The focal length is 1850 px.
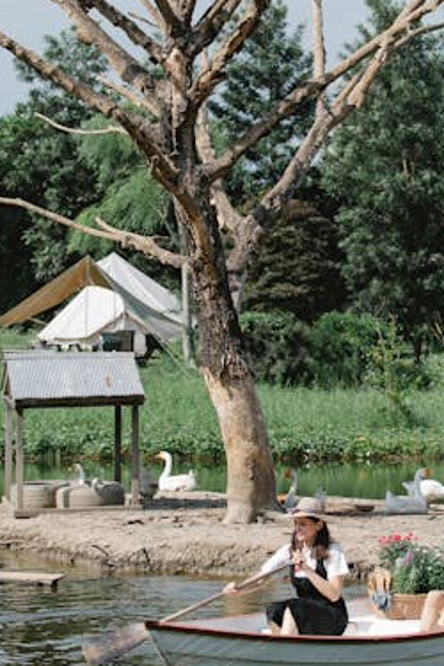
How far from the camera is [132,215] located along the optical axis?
4669 centimetres

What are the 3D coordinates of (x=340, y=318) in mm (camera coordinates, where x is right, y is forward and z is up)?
(2776, 43399, 334)

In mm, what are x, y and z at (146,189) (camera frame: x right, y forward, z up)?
(-1923, 46924, 3660)

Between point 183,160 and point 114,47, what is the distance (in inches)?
66.1

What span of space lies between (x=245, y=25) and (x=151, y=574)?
5763mm

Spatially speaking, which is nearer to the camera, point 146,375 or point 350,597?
point 350,597

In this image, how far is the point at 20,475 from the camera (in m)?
21.3

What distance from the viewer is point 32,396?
2140 centimetres

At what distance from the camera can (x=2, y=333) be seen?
1833 inches

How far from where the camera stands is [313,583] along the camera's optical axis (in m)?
12.7

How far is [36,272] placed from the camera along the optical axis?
184ft

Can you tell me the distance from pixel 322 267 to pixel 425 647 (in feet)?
109

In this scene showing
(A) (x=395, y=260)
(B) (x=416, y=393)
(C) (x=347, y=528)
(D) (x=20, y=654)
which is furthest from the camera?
(A) (x=395, y=260)

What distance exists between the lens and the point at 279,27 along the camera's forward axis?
5563cm

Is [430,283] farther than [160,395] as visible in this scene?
Yes

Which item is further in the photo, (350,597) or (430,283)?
(430,283)

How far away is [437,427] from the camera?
111ft

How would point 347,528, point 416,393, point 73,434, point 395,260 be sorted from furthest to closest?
point 395,260, point 416,393, point 73,434, point 347,528

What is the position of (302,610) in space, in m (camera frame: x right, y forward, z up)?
(0.55, 12.63, -1.88)

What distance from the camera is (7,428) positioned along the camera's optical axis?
2308cm

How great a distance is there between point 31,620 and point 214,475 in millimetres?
13399

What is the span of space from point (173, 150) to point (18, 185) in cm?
3882

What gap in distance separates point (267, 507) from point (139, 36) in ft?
17.5
